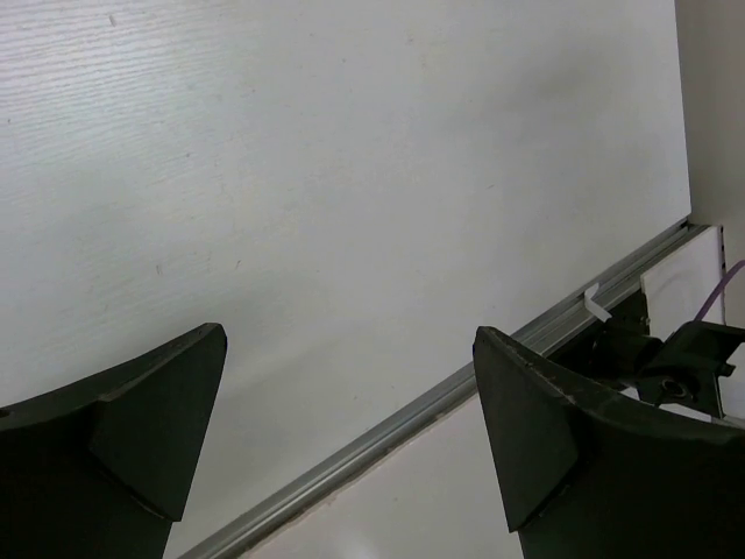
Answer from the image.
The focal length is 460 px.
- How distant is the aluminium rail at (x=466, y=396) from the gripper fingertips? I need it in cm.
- roughly 34.3 cm
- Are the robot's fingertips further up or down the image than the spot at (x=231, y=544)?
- up
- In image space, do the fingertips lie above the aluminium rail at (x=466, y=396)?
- yes
